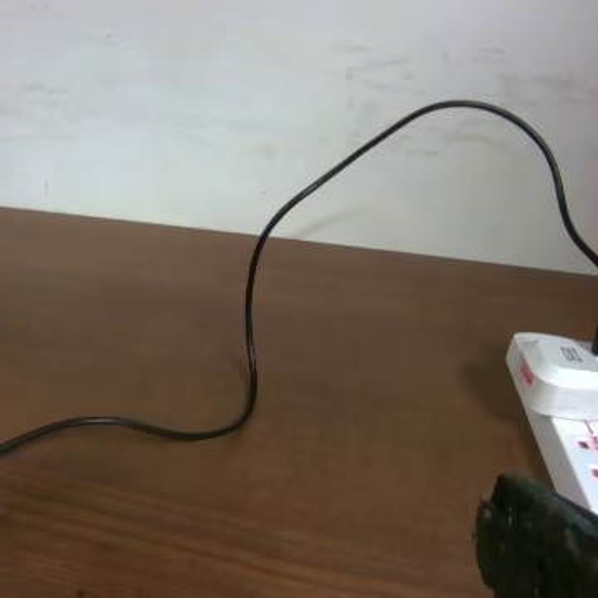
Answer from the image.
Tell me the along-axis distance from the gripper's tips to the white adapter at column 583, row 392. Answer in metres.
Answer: About 0.200 metres
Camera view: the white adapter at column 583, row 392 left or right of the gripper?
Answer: Right
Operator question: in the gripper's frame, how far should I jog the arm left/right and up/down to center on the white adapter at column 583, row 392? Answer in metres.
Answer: Right by 0.210 metres / down by 0.115 metres
